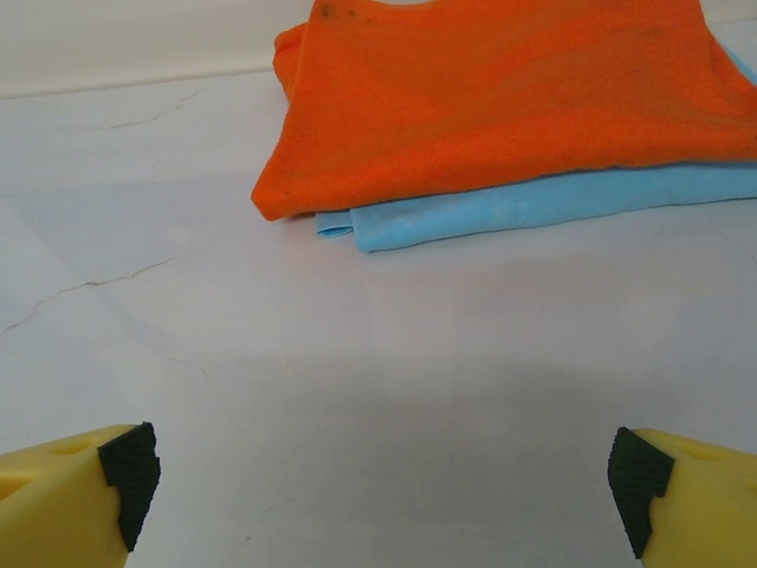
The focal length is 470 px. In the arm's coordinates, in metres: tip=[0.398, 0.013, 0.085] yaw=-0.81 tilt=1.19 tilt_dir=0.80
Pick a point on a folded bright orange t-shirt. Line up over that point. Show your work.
Folded bright orange t-shirt: at (497, 95)
Going straight down, the gripper lands at: (405, 537)
Offset right in the picture ≈ 0.054 m
Offset up in the picture ≈ 0.182 m
Picture right, in the arm's axes = (cos(yaw), sin(yaw)) = (cos(-0.81), sin(-0.81)) = (0.689, -0.724)
Picture up, in the arm's axes = (-sin(yaw), cos(yaw)) = (0.724, 0.689)
Move = offset right · picture right + offset up · picture up = 0.054 · (0.689, -0.724) + 0.182 · (0.724, 0.689) = (0.169, 0.086) m
Goal = tip + move = (0.398, 0.013) + (0.169, 0.086) = (0.567, 0.099) m
Length of the move = √(0.169² + 0.086²) = 0.190 m
Lined up already (within 0.02 m)? 0.190 ≥ 0.02, so no
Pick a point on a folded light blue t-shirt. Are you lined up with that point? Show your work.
Folded light blue t-shirt: at (532, 207)
Going straight down, the gripper lands at: (405, 537)
Offset right in the picture ≈ 0.066 m
Offset up in the picture ≈ 0.136 m
Picture right, in the arm's axes = (cos(yaw), sin(yaw)) = (cos(-0.81), sin(-0.81)) = (0.689, -0.724)
Picture up, in the arm's axes = (-sin(yaw), cos(yaw)) = (0.724, 0.689)
Move = offset right · picture right + offset up · picture up = 0.066 · (0.689, -0.724) + 0.136 · (0.724, 0.689) = (0.144, 0.046) m
Goal = tip + move = (0.398, 0.013) + (0.144, 0.046) = (0.542, 0.059) m
Length of the move = √(0.144² + 0.046²) = 0.151 m
Lined up (within 0.02 m)? 0.151 ≥ 0.02, so no
